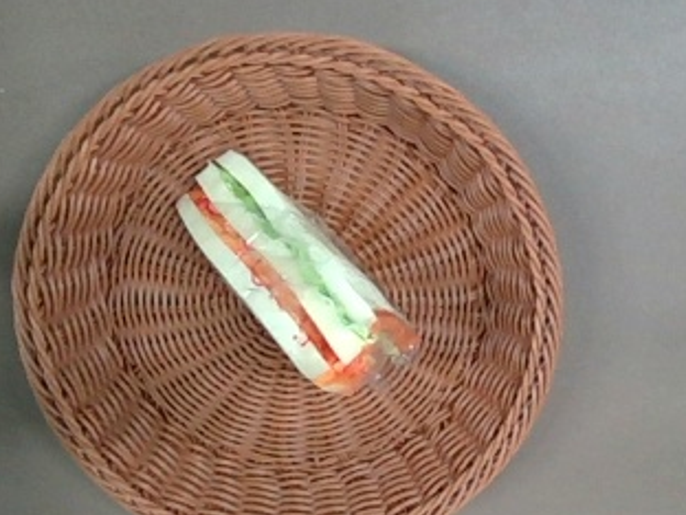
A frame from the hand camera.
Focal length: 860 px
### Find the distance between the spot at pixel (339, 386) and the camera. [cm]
about 39.8 centimeters

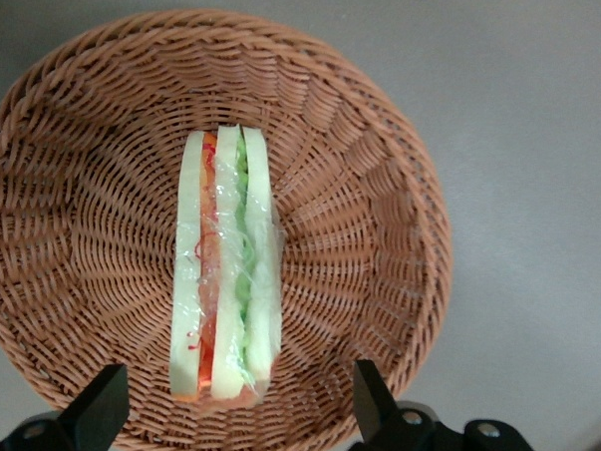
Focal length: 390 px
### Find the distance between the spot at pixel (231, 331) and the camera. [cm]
about 17.3 centimeters

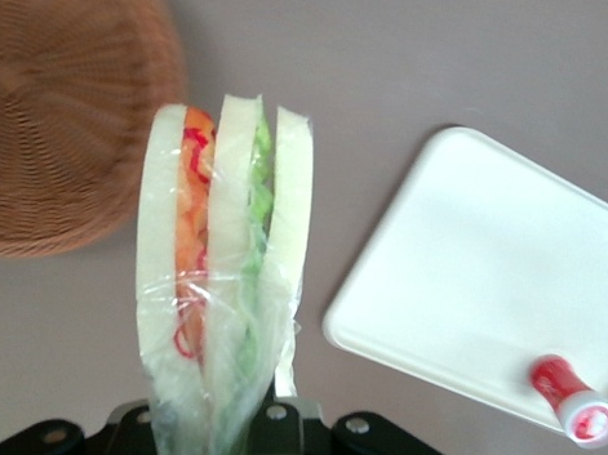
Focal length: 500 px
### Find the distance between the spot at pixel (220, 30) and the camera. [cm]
about 42.3 centimeters

